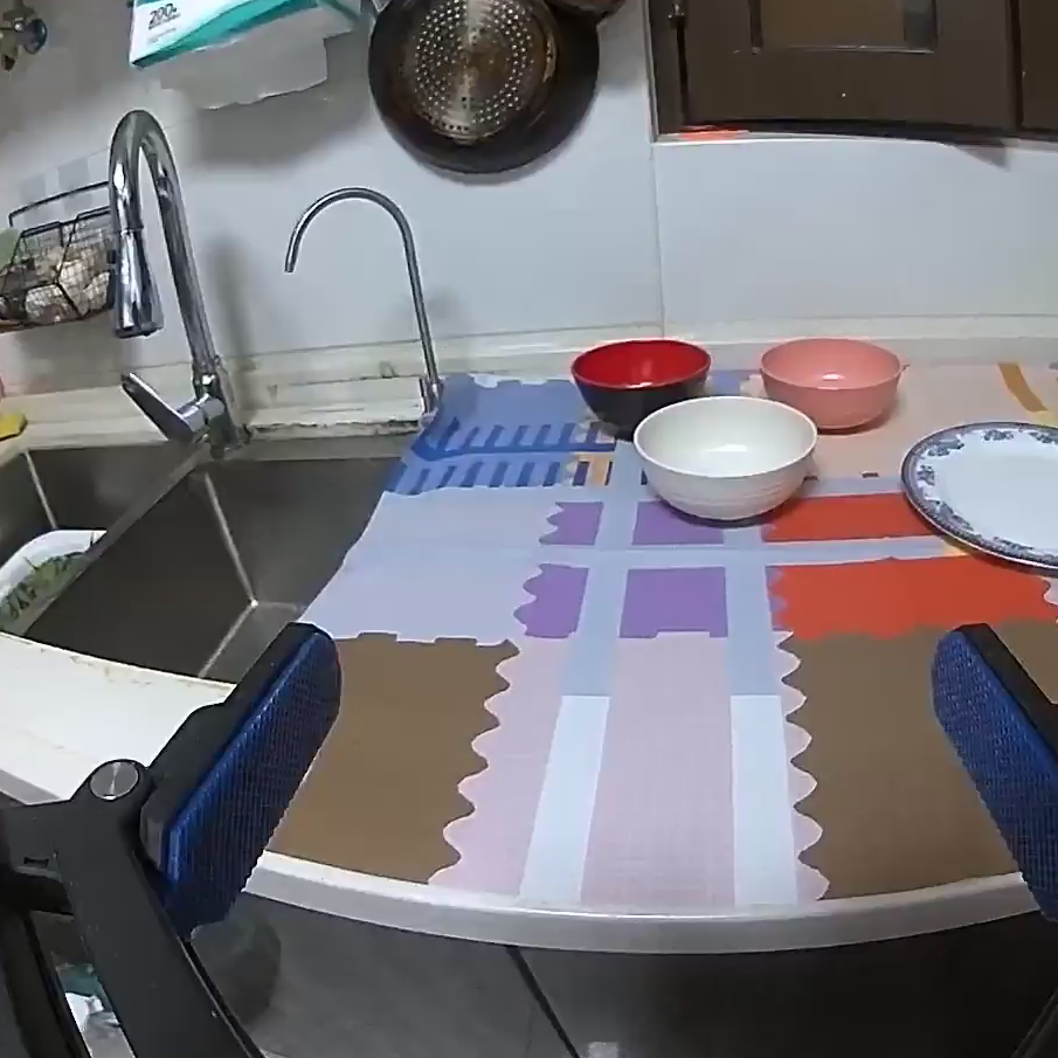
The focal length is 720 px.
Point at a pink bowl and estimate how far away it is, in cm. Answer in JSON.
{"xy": [816, 365], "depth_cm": 65.8}
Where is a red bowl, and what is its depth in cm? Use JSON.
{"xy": [634, 392], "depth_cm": 56.5}
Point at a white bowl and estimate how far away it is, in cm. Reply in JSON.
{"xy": [725, 455], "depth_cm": 54.4}
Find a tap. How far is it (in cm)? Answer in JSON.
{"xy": [140, 138], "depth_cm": 45.4}
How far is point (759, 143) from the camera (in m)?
0.640
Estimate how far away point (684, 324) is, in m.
0.722
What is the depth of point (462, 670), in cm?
37.0
